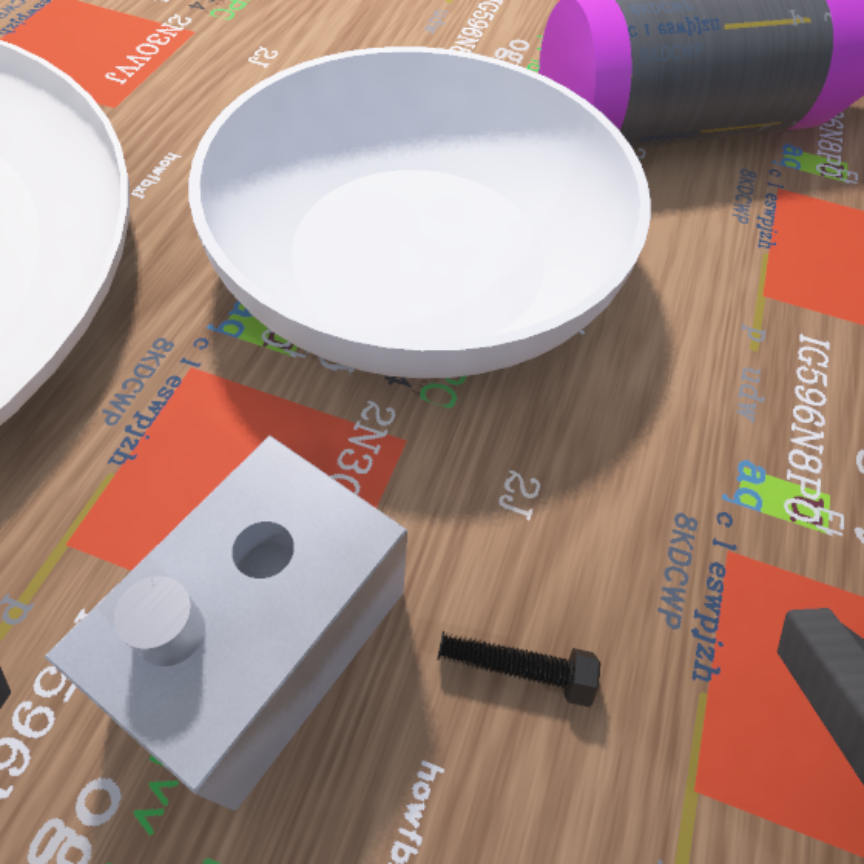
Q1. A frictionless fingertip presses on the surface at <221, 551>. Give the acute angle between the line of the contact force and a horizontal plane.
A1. 90 deg

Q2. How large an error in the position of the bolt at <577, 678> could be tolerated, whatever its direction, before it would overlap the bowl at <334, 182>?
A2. 2.9 inches

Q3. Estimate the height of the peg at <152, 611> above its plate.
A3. 0.5 inches

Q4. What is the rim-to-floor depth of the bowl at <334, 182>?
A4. 1.4 inches

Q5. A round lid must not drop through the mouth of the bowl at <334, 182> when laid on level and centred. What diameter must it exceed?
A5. 5.9 inches

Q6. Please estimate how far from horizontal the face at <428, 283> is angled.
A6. 0 deg

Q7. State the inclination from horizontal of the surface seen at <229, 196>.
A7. 59 deg

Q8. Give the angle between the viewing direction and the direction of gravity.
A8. 33 deg

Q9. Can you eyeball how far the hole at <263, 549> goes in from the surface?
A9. 0.5 inches

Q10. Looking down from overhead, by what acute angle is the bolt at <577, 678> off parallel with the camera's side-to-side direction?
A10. 12 deg

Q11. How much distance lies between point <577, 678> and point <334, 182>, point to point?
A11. 8.4 inches

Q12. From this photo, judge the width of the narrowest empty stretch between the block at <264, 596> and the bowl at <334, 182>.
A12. 1.5 inches

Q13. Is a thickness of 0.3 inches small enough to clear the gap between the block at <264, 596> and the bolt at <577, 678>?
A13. Yes

